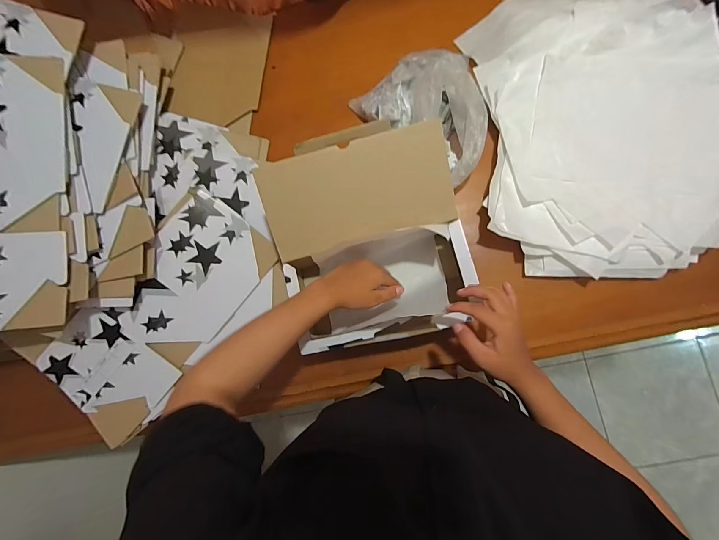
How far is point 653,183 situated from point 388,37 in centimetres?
57.1

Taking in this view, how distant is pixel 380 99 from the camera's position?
1.887 ft

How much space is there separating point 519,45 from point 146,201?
70.4 centimetres

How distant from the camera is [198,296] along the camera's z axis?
1.921 ft

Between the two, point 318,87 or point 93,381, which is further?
point 318,87

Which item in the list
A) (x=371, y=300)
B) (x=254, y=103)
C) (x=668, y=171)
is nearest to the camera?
(x=371, y=300)

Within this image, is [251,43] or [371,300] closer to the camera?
[371,300]

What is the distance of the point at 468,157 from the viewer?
53.9 centimetres

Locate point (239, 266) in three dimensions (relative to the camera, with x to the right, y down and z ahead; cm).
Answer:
(-22.0, -0.7, 59.3)

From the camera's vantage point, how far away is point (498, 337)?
38.2 centimetres

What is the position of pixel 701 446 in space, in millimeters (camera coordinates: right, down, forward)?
(1235, 639, 1170)

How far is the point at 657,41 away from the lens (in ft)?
1.721

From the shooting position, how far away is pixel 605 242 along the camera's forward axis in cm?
50.5

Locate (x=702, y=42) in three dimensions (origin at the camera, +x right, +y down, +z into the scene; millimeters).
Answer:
(542, -358, 511)

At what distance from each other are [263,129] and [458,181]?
1.297 feet

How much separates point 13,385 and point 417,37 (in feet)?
3.820

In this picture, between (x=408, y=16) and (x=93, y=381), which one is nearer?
(x=93, y=381)

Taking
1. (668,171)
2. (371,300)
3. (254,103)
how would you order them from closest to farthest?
(371,300), (668,171), (254,103)

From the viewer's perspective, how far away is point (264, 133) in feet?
2.121

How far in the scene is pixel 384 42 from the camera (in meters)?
0.693

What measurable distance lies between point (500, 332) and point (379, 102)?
0.439m

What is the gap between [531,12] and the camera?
0.569 metres

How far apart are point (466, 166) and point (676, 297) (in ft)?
1.311
